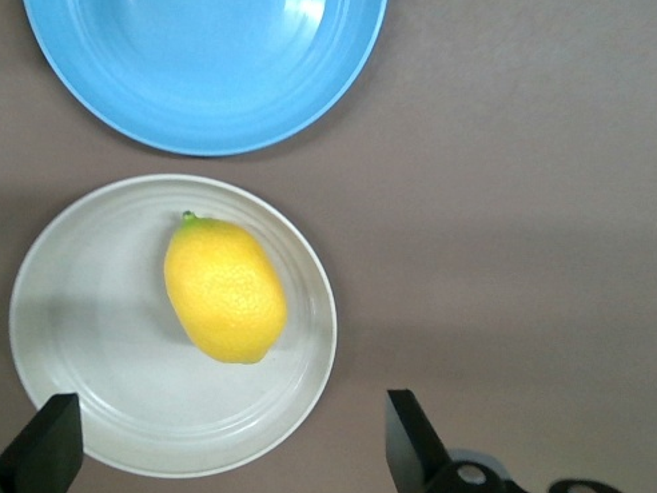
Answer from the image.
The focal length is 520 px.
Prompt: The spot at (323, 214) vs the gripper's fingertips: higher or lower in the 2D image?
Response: higher

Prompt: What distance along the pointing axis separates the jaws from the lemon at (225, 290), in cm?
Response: 10.8 centimetres

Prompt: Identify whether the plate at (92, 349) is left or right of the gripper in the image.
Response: left

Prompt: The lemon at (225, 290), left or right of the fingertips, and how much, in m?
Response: 0.011 metres left

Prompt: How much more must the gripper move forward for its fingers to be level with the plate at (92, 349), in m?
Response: 0.164 metres

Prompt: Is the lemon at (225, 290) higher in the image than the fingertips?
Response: yes

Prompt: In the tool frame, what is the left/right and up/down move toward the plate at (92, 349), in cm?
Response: 10.1 centimetres left, then 4.9 centimetres down

